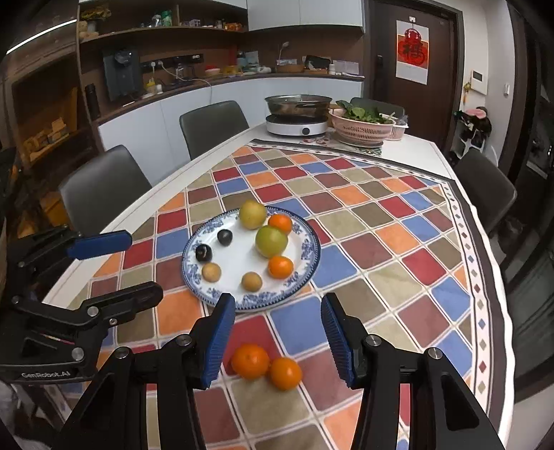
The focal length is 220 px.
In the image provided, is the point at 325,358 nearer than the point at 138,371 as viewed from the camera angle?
No

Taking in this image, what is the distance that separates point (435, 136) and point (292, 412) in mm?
2504

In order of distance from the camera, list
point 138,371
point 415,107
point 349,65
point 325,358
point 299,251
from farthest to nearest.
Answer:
point 415,107 > point 349,65 > point 299,251 > point 325,358 > point 138,371

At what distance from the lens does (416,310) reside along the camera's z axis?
0.243 m

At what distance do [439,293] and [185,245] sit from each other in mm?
431

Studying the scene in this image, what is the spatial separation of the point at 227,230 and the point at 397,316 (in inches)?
11.36

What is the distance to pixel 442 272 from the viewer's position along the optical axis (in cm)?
28.5

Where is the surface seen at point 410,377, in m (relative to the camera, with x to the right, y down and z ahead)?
(0.053, 0.059, 0.059)

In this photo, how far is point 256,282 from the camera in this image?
10.88 inches

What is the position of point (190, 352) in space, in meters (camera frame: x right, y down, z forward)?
(-0.034, 0.049, 0.071)

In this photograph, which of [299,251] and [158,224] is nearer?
[299,251]

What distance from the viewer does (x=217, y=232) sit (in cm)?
35.4

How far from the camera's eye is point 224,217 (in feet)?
1.318

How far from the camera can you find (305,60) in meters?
1.651

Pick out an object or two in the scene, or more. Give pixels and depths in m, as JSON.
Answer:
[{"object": "checked tablecloth", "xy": [400, 243], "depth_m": 0.343}, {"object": "blue-patterned plate", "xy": [303, 279], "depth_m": 0.284}]

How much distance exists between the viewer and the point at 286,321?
252mm

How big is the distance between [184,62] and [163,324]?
1.846 meters

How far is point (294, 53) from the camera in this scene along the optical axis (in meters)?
1.660
